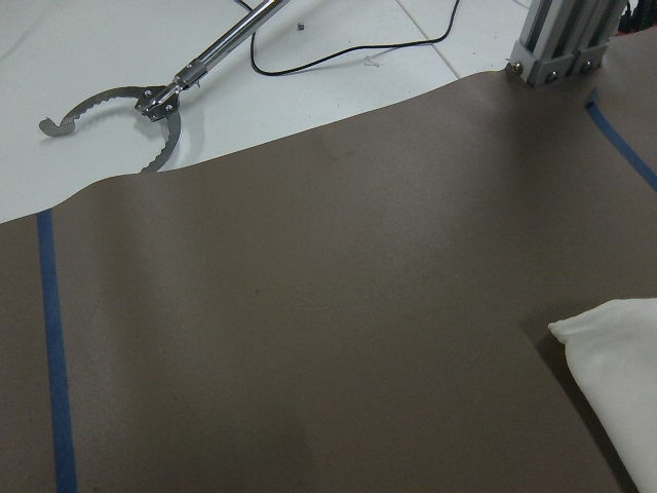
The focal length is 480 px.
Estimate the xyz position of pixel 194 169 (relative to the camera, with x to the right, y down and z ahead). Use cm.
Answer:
(-9.7, -5.7, 34.5)

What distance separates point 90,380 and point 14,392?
1.66 inches

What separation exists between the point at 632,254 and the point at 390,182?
15.9 cm

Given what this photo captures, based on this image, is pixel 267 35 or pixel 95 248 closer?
pixel 95 248

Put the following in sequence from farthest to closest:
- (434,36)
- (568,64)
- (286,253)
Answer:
(434,36) → (568,64) → (286,253)

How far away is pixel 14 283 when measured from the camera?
30.0 cm

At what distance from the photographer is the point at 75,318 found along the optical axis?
0.287 meters

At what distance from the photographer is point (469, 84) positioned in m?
0.380

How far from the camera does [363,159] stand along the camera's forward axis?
34.5cm

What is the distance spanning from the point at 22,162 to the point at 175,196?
0.888 ft

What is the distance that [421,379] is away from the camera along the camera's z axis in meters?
0.261

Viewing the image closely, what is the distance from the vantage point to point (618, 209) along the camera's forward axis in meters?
0.315

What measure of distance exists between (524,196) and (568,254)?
0.049m

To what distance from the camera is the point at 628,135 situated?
348 millimetres

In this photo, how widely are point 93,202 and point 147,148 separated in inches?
7.21

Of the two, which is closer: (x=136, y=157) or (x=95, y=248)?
(x=95, y=248)

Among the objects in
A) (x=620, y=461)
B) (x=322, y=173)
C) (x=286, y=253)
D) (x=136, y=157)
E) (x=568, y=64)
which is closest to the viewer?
(x=620, y=461)

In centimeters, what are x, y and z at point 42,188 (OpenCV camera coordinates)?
(-28.5, -6.1, 47.5)

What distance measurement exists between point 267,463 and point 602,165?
0.293m

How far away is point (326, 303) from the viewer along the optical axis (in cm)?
28.7

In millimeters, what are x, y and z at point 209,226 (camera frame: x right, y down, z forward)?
(-80, -15, 319)

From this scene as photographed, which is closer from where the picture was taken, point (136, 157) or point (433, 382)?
point (433, 382)

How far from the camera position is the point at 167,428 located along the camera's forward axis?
252 millimetres
